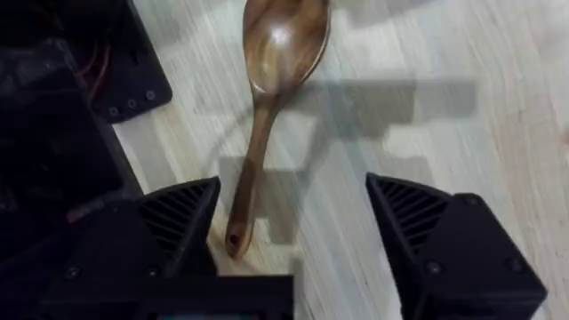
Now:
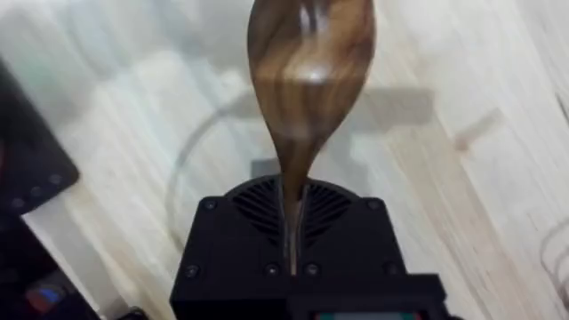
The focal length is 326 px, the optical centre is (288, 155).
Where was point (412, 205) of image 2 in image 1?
[498, 191]
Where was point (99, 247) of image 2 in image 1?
[176, 169]
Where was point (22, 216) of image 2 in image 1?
[113, 125]
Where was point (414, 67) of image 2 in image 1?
[542, 42]
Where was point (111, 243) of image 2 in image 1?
[188, 168]
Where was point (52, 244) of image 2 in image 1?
[134, 158]
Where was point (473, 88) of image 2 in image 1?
out of view
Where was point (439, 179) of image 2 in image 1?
[536, 169]
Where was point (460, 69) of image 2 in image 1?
out of view
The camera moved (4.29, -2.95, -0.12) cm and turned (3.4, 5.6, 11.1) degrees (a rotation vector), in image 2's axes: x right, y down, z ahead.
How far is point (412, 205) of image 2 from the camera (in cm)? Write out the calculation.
In image 1: (498, 191)
Lens distortion: small
Without the rotation = (498, 191) rotated by (-3.4, -5.6, -11.1) degrees = (461, 172)
Disparity in x = 461 - 412 = 49 px
Pixels from centre = 461 - 288 = 173 px
Depth = (focal length * move right - pixels from centre * move ahead) / disparity = (326 * 4.29 - 173 * (-0.12)) / 49 = (1398.54 - (-20.76)) / 49 = 1419.3 / 49 = 29.0 cm
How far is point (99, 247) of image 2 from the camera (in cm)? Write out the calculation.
In image 1: (176, 169)
Lens distortion: small
Without the rotation = (176, 169) rotated by (-3.4, -5.6, -11.1) degrees = (145, 215)
Disparity in x = 145 - 99 = 46 px
Pixels from centre = 145 - 288 = -143 px
Depth = (focal length * move right - pixels from centre * move ahead) / disparity = (326 * 4.29 - (-143) * (-0.12)) / 46 = (1398.54 - 17.16) / 46 = 1381.38 / 46 = 30.0 cm
